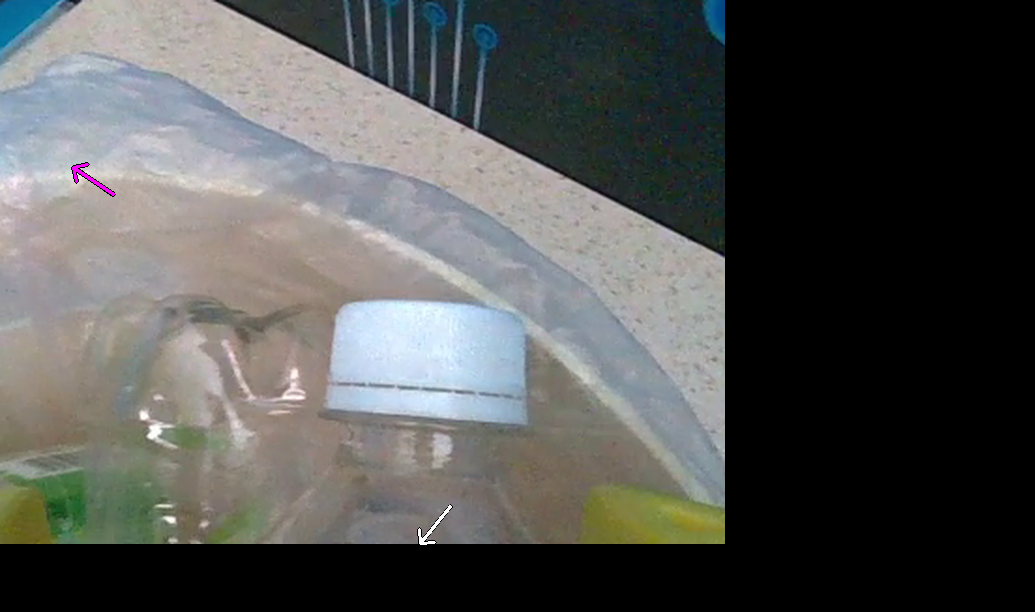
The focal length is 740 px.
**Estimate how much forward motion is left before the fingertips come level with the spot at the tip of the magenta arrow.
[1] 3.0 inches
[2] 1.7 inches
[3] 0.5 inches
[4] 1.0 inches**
1

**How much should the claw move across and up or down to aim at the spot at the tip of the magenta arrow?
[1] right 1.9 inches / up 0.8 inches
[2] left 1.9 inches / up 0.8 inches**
2

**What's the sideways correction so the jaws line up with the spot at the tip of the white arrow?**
right 0.7 inches

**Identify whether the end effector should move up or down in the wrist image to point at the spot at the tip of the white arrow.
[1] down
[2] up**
1

